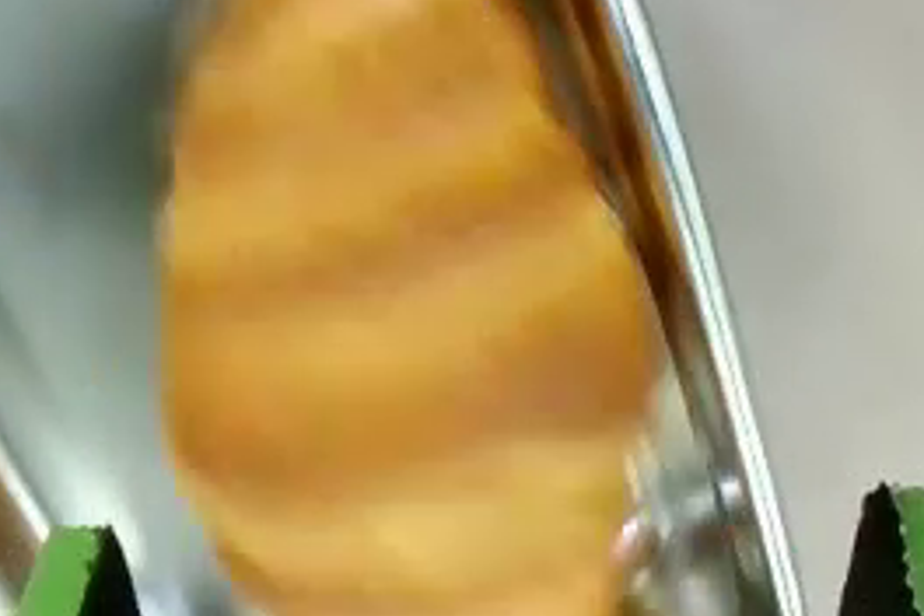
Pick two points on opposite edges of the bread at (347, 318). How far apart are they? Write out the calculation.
Physical span ≈ 6.4 cm
Edges: (164, 322), (657, 312)
Apparent span = √((657 − 164)² + (322 − 312)²) = 493 px
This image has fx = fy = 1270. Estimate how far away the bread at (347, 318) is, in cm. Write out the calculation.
Depth = focal length × physical span ÷ apparent span = 1270 × 6.4 ÷ 493 = 16.5 cm
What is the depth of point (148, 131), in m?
0.195
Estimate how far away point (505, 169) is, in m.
0.154
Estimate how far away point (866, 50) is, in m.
0.212
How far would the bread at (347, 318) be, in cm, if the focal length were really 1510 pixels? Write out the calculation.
Depth = focal length × physical span ÷ apparent span = 1510 × 6.4 ÷ 493 = 19.6 cm
